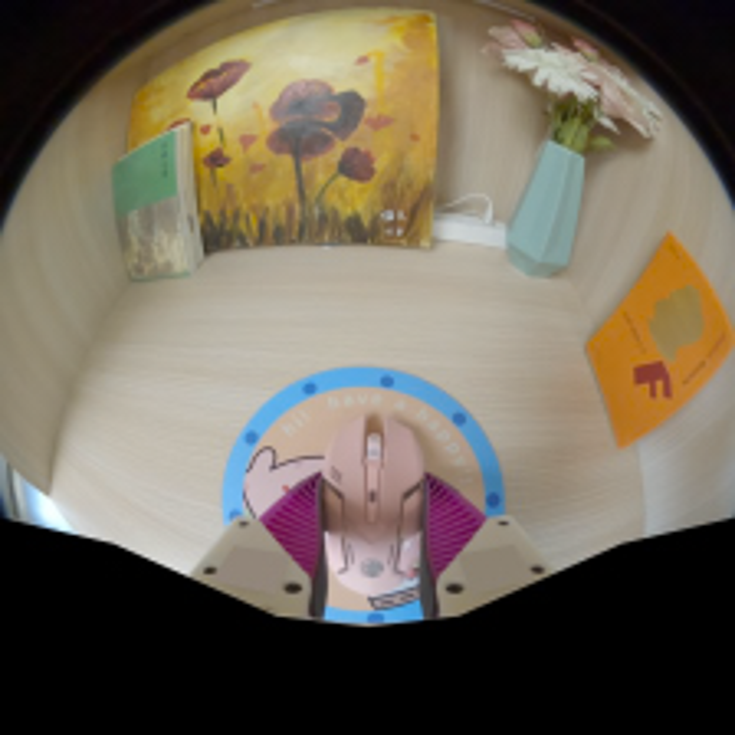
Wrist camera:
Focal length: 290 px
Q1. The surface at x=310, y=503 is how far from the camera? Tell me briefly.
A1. The camera is 11.9 cm from the surface at x=310, y=503.

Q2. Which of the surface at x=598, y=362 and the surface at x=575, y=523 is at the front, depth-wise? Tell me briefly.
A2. The nearer one is the surface at x=575, y=523.

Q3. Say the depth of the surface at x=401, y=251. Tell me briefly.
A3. 36.4 cm or so.

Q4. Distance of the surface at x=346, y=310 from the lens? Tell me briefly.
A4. 29.8 cm or so.

